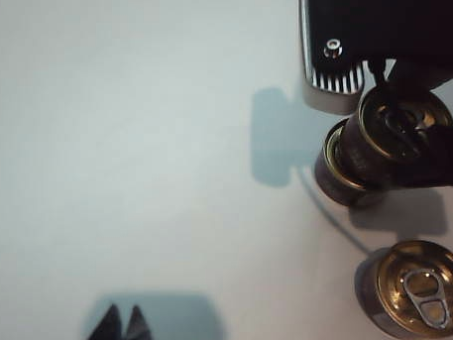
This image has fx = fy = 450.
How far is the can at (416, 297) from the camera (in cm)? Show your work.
Physical span ≈ 5.3 cm
Edge pixels: (412, 240), (420, 338)
Span in the image = √((420 - 412)² + (338 - 240)²) = 98 px
Distance from the camera = focal length × physical span / span in the image = 450 × 5.3 / 98 = 24.3 cm
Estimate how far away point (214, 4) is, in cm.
41.0
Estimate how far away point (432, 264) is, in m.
0.26
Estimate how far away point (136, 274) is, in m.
0.31
